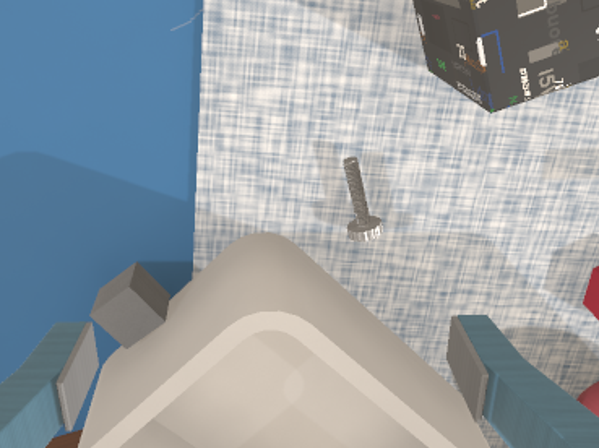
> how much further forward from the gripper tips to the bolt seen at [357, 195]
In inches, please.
4.4 inches
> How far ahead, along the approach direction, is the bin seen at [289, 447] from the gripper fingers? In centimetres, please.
12.2 centimetres
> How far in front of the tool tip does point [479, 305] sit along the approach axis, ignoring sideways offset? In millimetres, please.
126 millimetres
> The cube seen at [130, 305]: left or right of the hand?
left
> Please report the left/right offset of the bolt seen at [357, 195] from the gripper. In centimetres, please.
right: 3.4 centimetres
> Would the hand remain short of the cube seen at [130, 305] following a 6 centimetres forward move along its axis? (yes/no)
yes
